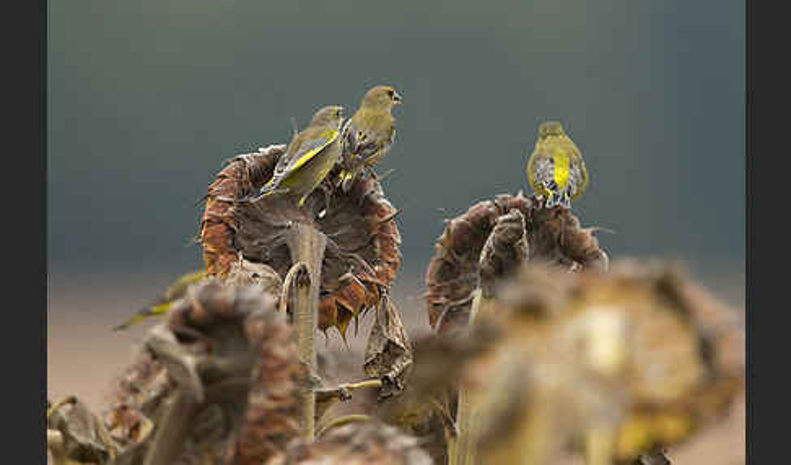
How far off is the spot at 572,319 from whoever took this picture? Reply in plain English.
Looks like 2.7 ft.
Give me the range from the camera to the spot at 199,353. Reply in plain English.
Depth: 3.3 ft.
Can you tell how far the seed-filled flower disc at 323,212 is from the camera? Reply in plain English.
That's 5.2 ft.
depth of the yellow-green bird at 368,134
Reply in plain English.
Looks like 5.3 ft.
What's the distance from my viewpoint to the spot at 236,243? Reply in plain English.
I'd estimate 5.1 ft.
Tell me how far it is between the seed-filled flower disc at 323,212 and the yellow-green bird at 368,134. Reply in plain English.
Best guess: 0.3 ft.
